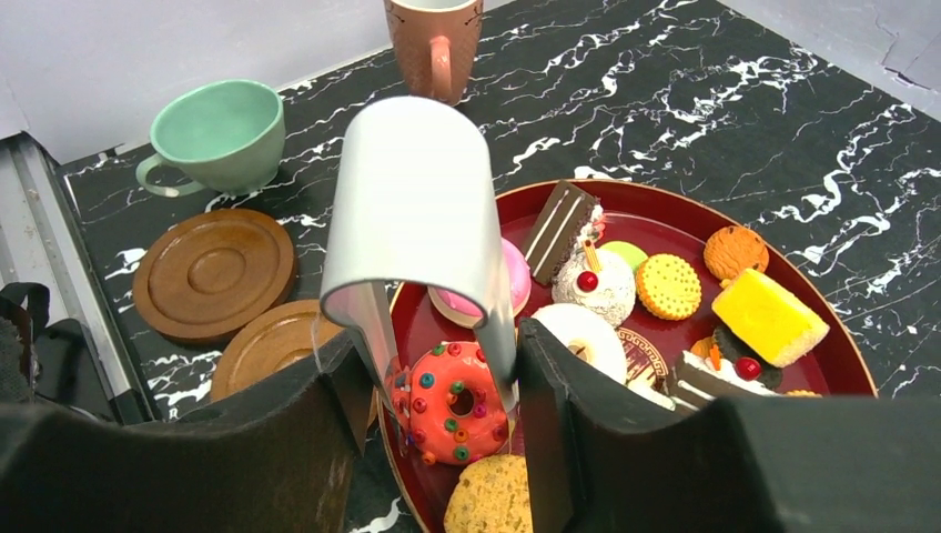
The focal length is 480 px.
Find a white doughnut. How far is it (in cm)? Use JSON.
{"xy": [579, 328], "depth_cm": 28.9}
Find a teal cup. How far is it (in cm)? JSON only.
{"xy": [216, 130], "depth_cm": 38.1}
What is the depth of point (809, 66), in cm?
51.6
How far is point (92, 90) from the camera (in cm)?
41.7
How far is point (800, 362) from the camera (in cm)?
31.9
